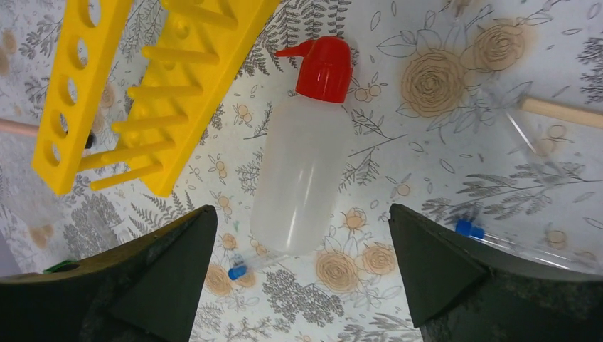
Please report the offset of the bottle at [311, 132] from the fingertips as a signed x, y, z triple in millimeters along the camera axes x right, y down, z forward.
(5, -46, 49)
